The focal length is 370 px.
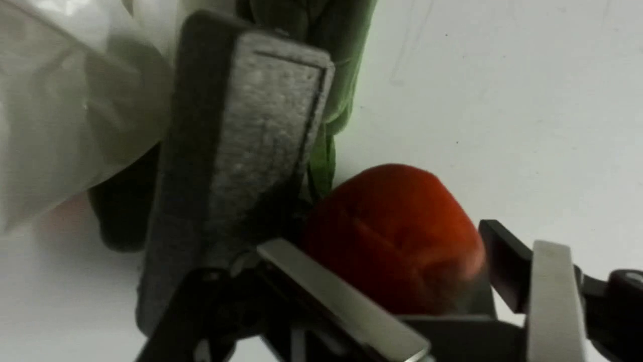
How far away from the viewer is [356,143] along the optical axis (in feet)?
0.592

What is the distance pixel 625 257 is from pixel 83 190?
0.271 m

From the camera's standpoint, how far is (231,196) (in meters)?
0.123

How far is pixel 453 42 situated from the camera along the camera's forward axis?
17.2cm

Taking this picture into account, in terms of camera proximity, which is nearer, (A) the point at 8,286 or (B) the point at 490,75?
(B) the point at 490,75

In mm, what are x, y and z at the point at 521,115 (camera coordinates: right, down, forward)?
(93, -32, 172)

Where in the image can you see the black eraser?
(271, 115)

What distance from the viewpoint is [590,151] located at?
171 millimetres

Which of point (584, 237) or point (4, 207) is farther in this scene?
point (4, 207)

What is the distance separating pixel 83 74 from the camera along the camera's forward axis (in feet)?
0.584

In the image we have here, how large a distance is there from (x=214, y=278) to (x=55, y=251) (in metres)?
0.150

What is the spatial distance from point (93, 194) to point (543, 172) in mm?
225

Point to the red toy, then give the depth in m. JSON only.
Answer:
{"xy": [397, 216], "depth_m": 0.116}

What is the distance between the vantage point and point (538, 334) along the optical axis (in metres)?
0.075

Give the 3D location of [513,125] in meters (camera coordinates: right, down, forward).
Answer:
(0.089, -0.027, 0.173)

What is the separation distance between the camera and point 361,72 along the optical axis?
0.178 metres

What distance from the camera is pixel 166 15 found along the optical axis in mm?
179

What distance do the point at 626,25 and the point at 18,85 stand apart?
28.1 centimetres
